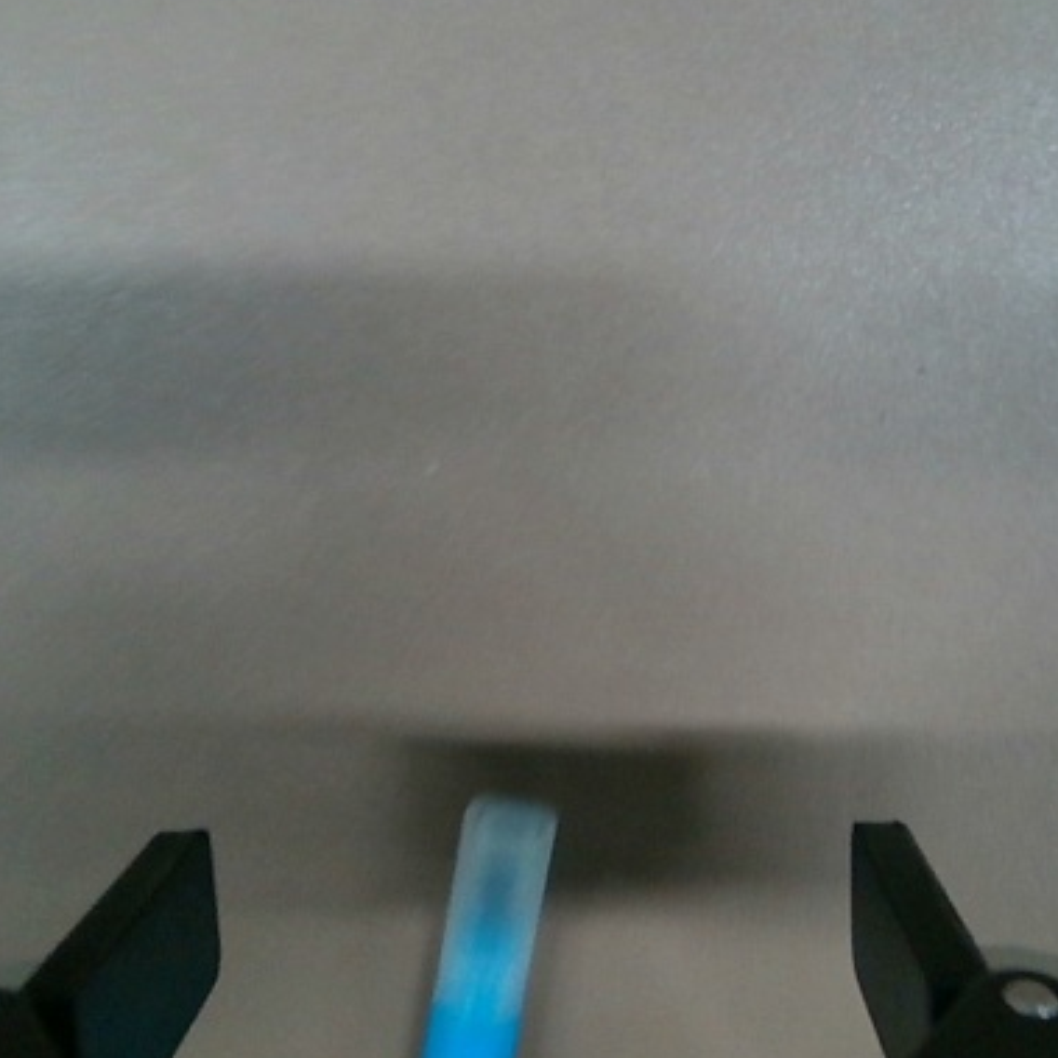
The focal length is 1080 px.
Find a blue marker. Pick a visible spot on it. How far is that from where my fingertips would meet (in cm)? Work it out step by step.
Where the fingertips would meet: pixel (535, 844), depth ≈ 16.4 cm
Blue marker: pixel (475, 981), depth ≈ 17.6 cm
Forward = object depth - fingertip depth = 17.6 - 16.4 = 1.2 cm
Right of the fingertips ≈ -1.1 cm
Down from the fingertips ≈ 2.7 cm
Distance = √(forward² + right² + down²) = √(1.2² + (-1.1)² + 2.7²) = 3.2 cm
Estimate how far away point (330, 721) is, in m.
0.178
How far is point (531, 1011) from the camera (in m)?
0.185
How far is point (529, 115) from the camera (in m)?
0.164
